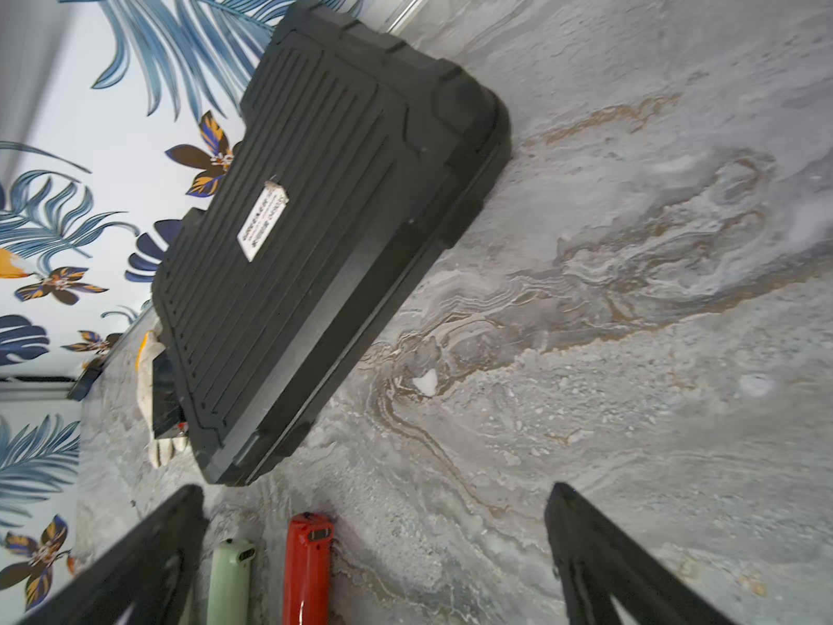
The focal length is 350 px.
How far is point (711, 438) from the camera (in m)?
0.174
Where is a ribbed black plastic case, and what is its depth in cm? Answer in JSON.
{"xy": [380, 135], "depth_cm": 23.4}
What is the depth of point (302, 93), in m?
0.301
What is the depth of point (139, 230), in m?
0.532
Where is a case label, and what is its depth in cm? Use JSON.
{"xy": [273, 198], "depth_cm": 30.2}
